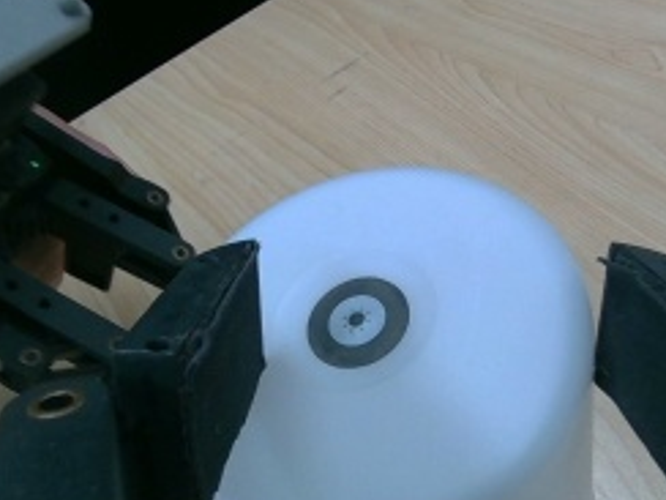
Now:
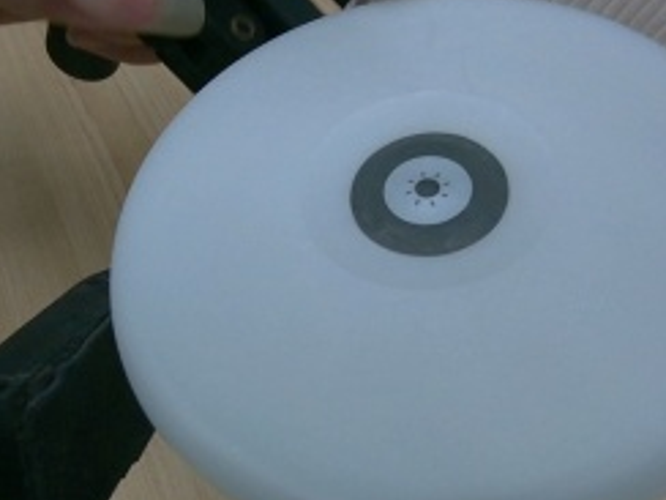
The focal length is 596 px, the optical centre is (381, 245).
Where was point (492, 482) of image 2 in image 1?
out of view
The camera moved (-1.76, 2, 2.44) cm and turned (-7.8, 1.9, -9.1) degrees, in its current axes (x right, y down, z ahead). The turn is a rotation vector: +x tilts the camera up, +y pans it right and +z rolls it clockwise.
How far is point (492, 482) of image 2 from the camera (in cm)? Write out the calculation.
Same point in image 1: out of view, so can't triangulate
Depth by eye ≈ 5.2 cm
